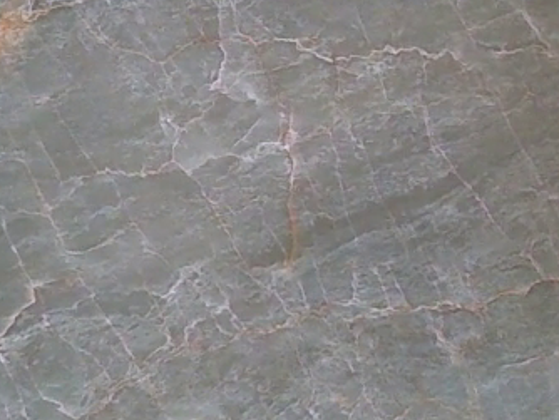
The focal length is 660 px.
Find the distance between pixel (216, 350) and pixel (499, 382). Answer in cm. Return JSON.
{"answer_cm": 8.2}
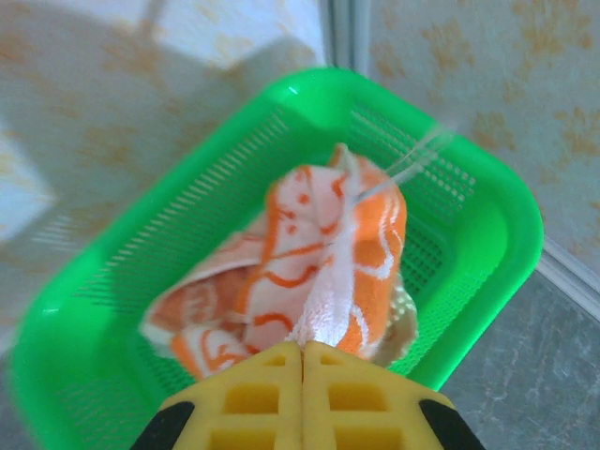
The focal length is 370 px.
Find the distance between pixel (97, 229) and pixel (40, 320). Answer in cm. Return JSON.
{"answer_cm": 13.2}
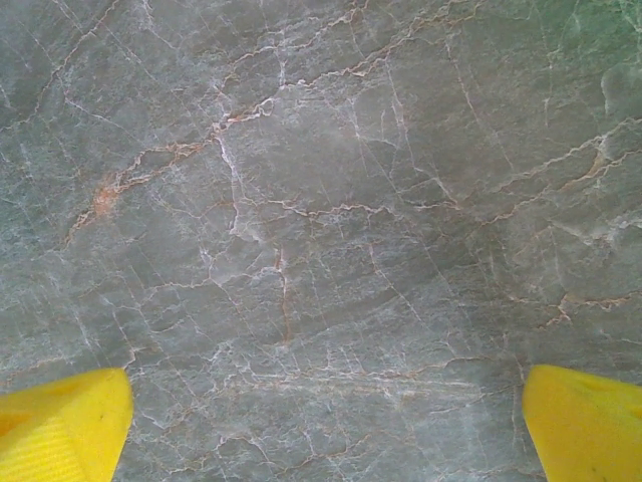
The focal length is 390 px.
Find the distance between pixel (368, 92) and pixel (280, 415). Answer in cm. Return JSON.
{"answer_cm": 14.2}
